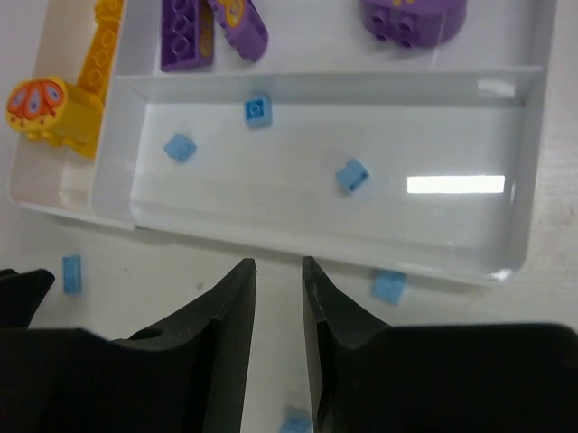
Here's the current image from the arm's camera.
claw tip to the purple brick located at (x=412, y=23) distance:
14.8 centimetres.
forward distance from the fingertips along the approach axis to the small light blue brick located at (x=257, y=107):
12.5 centimetres.
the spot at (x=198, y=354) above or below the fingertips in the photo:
Below.
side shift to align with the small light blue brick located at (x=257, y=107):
Left by 1.6 centimetres.
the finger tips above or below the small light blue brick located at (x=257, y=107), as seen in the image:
Below.
